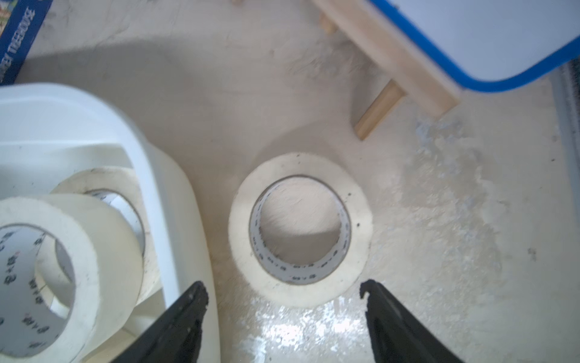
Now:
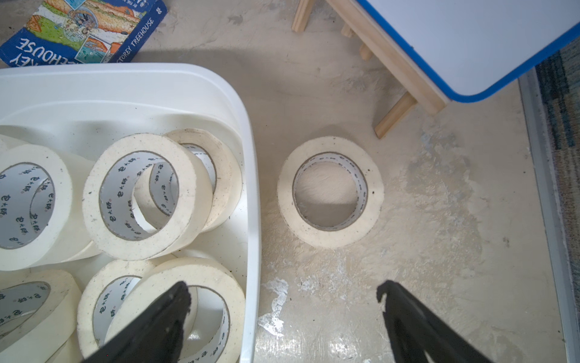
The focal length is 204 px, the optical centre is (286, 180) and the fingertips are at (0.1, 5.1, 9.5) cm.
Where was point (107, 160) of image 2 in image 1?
out of view
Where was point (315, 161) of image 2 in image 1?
[277, 186]
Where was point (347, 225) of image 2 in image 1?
[328, 273]
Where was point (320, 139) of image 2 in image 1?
[279, 159]
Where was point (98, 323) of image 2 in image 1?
out of view
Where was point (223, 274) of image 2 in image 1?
out of view
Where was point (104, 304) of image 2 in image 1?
out of view
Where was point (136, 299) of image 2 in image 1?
out of view
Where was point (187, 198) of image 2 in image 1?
[88, 287]
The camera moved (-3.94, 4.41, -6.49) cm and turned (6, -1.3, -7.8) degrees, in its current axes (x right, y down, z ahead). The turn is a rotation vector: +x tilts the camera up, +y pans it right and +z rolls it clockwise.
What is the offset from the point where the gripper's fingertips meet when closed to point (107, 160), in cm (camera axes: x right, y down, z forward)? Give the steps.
Match in image 1: out of view, so can't triangulate
Depth by eye ≈ 20.3 cm
Right of the camera ≈ -17.9 cm
Down from the camera ≈ -1.8 cm
Offset = (right, down, depth) - fingertips = (-17.9, -1.8, 20.3) - (0.1, 5.1, 9.5) = (-18.0, -6.9, 10.8) cm
Would the fingertips close on that exact spot? no
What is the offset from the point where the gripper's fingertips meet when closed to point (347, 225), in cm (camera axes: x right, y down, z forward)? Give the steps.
Match in image 1: (328, 273)
Lens distortion: small
Corrected for the turn = (328, 273) rotated by (-6, 1.3, 7.8) degrees = (320, 306)
Shift in y = 306 - 225 = 81 px
Pixels from centre = 306 - 180 = 126 px
Depth = (focal length * move down - pixels from centre * move ahead) / shift = (204 * 4.41 - 126 * (-6.49)) / 81 = (899.64 - (-817.74)) / 81 = 1717.38 / 81 = 21.2 cm
Right of the camera ≈ 6.3 cm
Down from the camera ≈ 4.4 cm
Offset = (right, down, depth) - fingertips = (6.3, 4.4, 21.2) - (0.1, 5.1, 9.5) = (6.2, -0.7, 11.7) cm
Would the fingertips close on that exact spot? no
